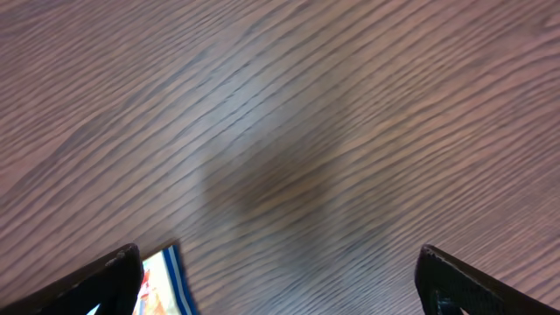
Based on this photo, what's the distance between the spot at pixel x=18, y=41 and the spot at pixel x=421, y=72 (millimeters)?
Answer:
305 mm
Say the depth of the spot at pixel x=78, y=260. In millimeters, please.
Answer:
218 mm
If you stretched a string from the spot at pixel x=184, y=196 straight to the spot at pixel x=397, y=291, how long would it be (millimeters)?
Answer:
190 mm
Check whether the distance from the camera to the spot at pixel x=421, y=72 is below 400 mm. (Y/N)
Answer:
Y
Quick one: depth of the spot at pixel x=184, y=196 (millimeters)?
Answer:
219 mm
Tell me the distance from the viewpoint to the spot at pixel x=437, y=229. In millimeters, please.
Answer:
231 mm
